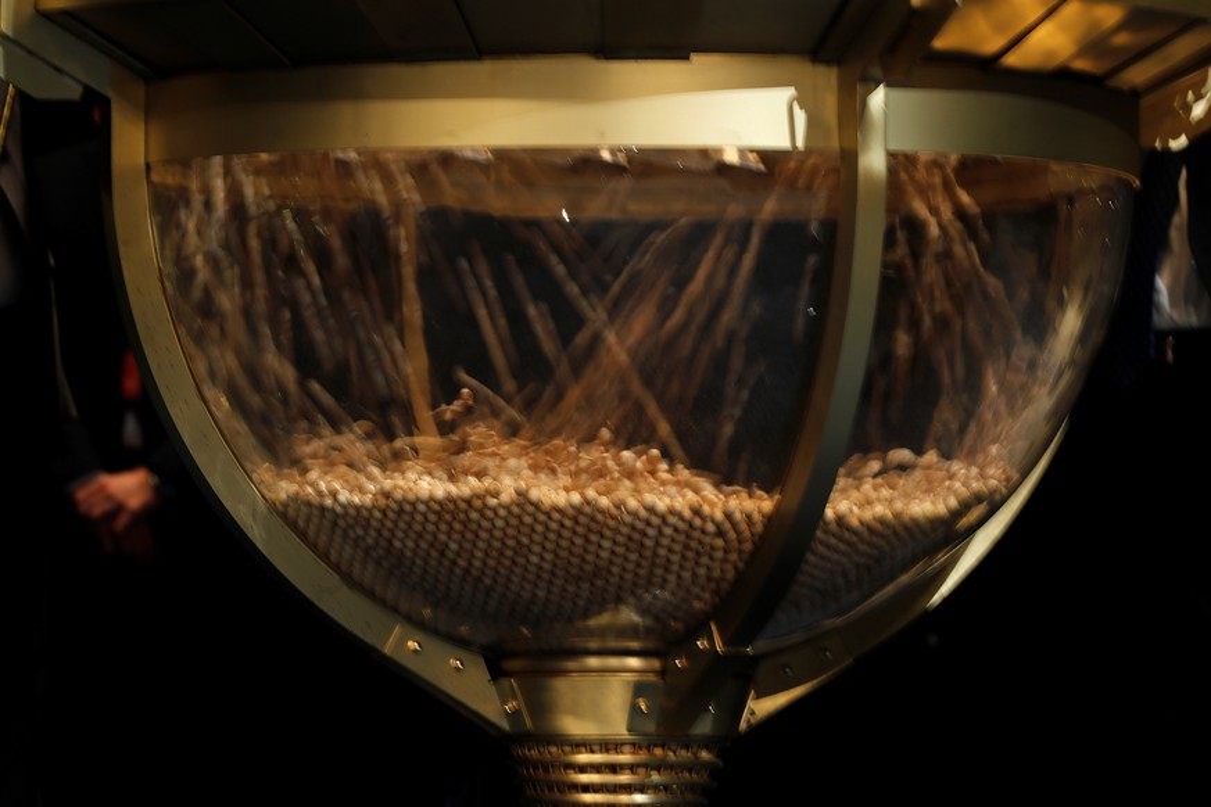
check: width of the metal edge strip @ 497,107 < 0.48 ft?

yes

Tell me how far into the scene the metal edge strip @ 497,107 sits, measured from the camera. Answer in a sentence.

The distance from the camera to the metal edge strip @ 497,107 comes out to 8 ft.

